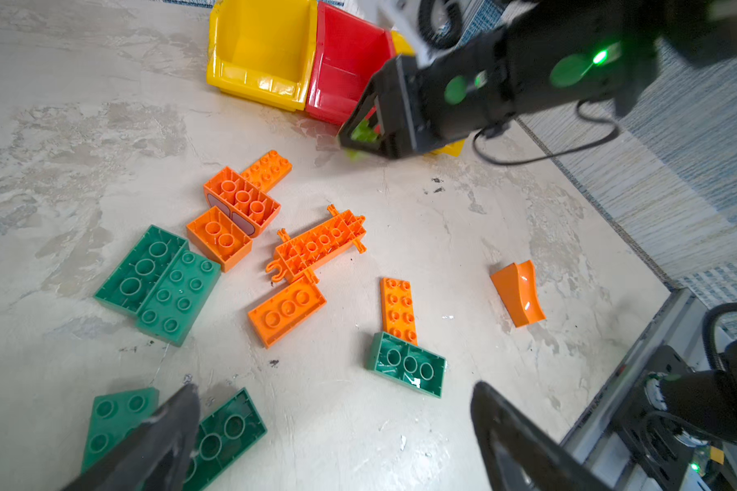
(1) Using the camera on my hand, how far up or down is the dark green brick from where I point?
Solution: 99 mm down
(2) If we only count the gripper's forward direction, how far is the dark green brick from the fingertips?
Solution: about 45 mm
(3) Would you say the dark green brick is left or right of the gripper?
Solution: left
